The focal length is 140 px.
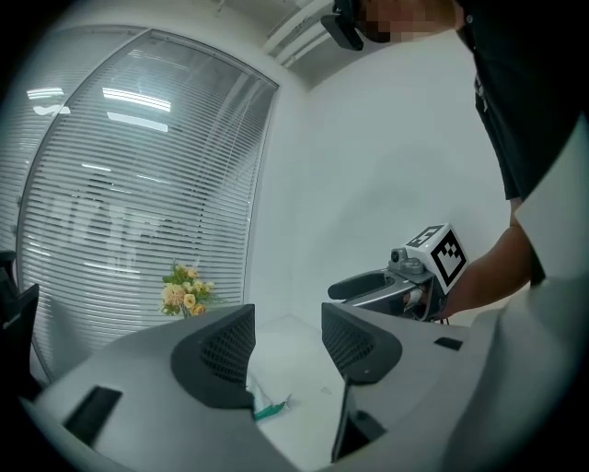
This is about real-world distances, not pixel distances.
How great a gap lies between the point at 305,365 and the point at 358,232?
581 millimetres

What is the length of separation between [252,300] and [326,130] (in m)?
1.151

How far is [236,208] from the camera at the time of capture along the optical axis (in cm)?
63.9

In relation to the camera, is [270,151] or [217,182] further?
[270,151]

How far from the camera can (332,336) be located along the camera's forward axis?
82 millimetres

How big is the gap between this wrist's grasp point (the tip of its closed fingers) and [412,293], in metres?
0.130

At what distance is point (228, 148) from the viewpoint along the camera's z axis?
610 millimetres

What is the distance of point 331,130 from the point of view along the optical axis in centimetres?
77.2

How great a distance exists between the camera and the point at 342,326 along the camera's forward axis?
72 millimetres

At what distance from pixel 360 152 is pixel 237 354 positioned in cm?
85.4

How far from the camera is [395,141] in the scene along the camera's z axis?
502 millimetres

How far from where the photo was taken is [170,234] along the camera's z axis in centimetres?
44.2

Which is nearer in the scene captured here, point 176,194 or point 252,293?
point 176,194

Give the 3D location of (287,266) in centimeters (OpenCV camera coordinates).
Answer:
(-4.1, 18.1, 81.5)

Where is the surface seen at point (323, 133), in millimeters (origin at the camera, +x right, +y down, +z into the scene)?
(199, -712, 817)

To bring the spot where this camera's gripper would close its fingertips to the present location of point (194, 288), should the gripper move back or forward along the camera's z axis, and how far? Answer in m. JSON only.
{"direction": "forward", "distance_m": 0.295}

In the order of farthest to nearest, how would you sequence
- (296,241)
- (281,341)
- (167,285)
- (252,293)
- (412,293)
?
(296,241), (252,293), (281,341), (167,285), (412,293)

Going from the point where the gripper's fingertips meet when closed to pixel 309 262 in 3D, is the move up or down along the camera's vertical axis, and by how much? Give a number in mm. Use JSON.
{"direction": "down", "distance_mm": 90}

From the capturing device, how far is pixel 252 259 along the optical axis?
0.673m

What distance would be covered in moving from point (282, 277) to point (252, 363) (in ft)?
1.527

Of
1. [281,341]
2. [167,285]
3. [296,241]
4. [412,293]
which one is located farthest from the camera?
[296,241]

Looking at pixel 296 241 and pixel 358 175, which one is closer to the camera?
pixel 358 175

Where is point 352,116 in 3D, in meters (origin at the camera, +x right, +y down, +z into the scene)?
(0.363, -0.760, 0.679)

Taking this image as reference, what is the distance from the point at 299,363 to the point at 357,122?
48.37 inches

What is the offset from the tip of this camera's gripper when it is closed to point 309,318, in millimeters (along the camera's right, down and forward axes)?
(77, 406, 600)

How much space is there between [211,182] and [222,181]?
54 mm

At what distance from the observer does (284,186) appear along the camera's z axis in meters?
0.825
